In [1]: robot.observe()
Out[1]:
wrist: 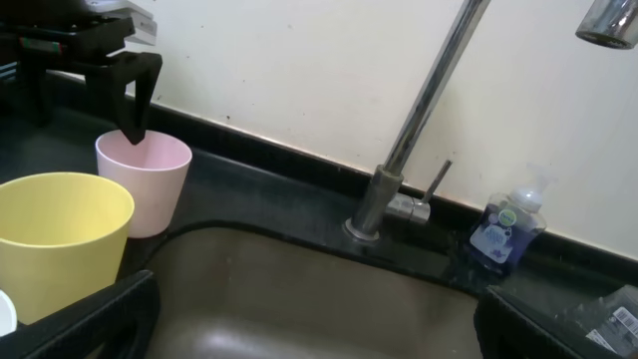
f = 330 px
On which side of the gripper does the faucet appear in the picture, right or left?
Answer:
Right
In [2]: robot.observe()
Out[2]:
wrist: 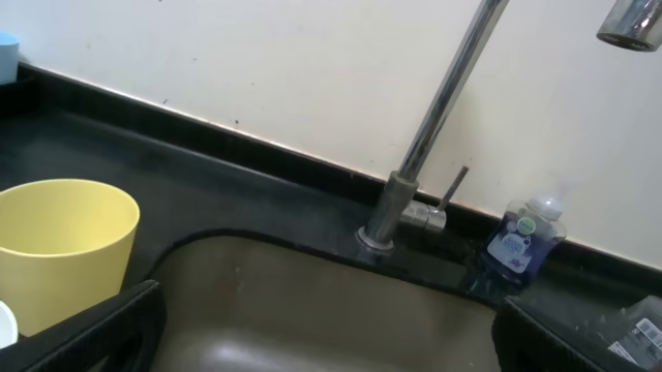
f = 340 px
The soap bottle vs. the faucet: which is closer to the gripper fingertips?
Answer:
The faucet
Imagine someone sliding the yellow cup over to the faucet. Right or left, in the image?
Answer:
Right
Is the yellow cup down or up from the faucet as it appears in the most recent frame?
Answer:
Down
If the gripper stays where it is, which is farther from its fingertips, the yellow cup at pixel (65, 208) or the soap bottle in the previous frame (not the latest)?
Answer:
The soap bottle
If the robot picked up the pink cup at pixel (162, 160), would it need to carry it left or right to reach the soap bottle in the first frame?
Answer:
Right
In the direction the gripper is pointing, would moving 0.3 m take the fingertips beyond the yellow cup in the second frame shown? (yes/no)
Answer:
Yes
